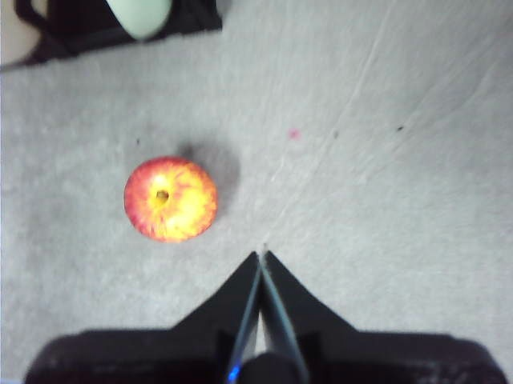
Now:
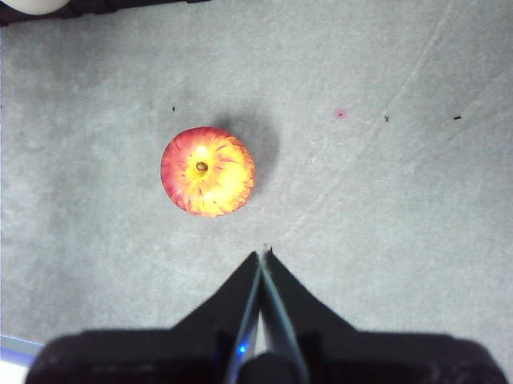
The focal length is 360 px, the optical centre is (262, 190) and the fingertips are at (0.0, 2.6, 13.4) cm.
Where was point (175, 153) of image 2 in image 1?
[136, 184]
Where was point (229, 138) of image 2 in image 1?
[187, 165]
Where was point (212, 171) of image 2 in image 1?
[172, 198]
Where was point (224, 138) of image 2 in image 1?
[182, 165]
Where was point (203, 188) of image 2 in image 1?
[165, 215]
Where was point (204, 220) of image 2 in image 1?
[174, 245]
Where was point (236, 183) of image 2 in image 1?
[196, 207]
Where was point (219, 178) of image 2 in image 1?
[179, 203]
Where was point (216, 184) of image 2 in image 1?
[176, 210]
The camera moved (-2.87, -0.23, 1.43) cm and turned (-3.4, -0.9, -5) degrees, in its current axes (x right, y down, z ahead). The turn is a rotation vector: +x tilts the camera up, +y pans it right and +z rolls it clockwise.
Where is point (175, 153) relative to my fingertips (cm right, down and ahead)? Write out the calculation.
Same point in image 1: (136, 184)
Lens distortion: small
With the camera's turn undone = (136, 184) rotated by (3.4, 0.9, 5) degrees = (144, 152)
Shift in x = 144 − 175 = -31 px
Pixels from centre = 144 − 262 = -118 px
Depth = (focal length × move right − pixels from centre × move ahead) ÷ shift = (360 × (-2.87) − (-118) × 1.43) ÷ (-31) = (-1033.2 − (-168.74)) ÷ (-31) = -864.46 ÷ (-31) = 27.9 cm
Right of the camera = (x − centre x) × depth ÷ focal length = (175 − 262) × 27.9 ÷ 360 = -6.7 cm
Down from the camera = (y − centre y) × depth ÷ focal length = (153 − 190) × 27.9 ÷ 360 = -2.9 cm
Offset = (right, down, depth) − fingertips = (-6.7, -2.9, 27.9) − (0.0, 2.6, 13.4) = (-6.7, -5.5, 14.5) cm
Would closing now pinch that exact spot? no
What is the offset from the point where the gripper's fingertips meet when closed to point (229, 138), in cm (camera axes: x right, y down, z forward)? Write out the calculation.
Same point in image 1: (187, 165)
Lens distortion: small
With the camera's turn undone = (187, 165) rotated by (3.4, 0.9, 5) degrees = (196, 137)
Shift in x = 196 − 229 = -33 px
Pixels from centre = 196 − 262 = -66 px
Depth = (focal length × move right − pixels from centre × move ahead) ÷ shift = (360 × (-2.87) − (-66) × 1.43) ÷ (-33) = (-1033.2 − (-94.38)) ÷ (-33) = -938.82 ÷ (-33) = 28.4 cm
Right of the camera = (x − centre x) × depth ÷ focal length = (229 − 262) × 28.4 ÷ 360 = -2.6 cm
Down from the camera = (y − centre y) × depth ÷ focal length = (138 − 190) × 28.4 ÷ 360 = -4.1 cm
Offset = (right, down, depth) − fingertips = (-2.6, -4.1, 28.4) − (0.0, 2.6, 13.4) = (-2.6, -6.7, 15.0) cm
Would closing now pinch that exact spot? no
